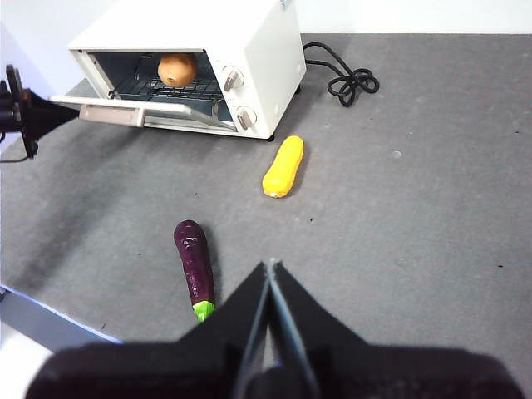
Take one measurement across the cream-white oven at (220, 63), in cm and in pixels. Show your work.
Actual size ≈ 43.2 cm
Edge pixels: (68, 48), (305, 72)
Apparent size = √((305 − 68)² + (72 − 48)²) = 238 px
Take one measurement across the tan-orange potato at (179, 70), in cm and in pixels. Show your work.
Actual size ≈ 6.3 cm
Edge pixels: (157, 70), (195, 70)
Apparent size = 195 − 157 = 38 px
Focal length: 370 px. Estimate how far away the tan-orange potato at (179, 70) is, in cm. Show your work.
Depth = focal length × actual size / apparent size = 370 × 6.3 / 38 = 61.3 cm
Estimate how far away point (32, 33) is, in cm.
120.6
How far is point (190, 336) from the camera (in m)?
0.082
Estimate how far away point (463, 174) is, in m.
0.558
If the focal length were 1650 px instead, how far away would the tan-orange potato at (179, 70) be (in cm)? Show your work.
Depth = focal length × actual size / apparent size = 1650 × 6.3 / 38 = 273.6 cm
